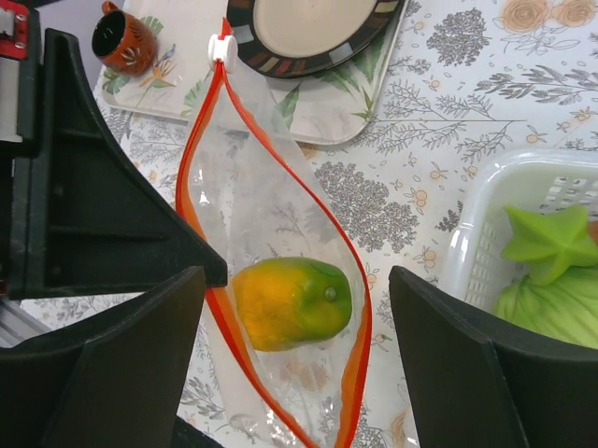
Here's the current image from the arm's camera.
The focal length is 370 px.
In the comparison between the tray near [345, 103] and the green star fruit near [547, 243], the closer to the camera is the green star fruit.
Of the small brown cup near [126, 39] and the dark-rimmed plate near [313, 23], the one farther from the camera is the small brown cup.
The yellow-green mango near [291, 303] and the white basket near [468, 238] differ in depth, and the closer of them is the yellow-green mango.
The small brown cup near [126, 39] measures 9 cm across.
